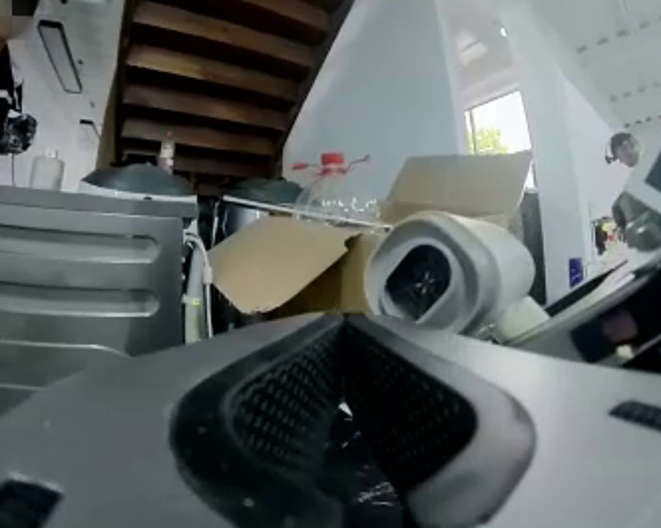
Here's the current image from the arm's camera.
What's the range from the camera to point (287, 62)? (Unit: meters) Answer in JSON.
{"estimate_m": 1.69}
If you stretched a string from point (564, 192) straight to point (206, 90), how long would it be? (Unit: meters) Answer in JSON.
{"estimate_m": 2.47}
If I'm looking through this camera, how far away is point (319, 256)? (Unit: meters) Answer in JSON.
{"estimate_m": 0.57}
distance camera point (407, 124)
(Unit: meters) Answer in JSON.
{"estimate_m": 1.32}
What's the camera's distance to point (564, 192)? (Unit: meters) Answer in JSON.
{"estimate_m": 1.45}
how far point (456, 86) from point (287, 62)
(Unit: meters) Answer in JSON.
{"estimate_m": 1.19}
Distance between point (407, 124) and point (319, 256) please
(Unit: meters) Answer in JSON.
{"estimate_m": 1.08}
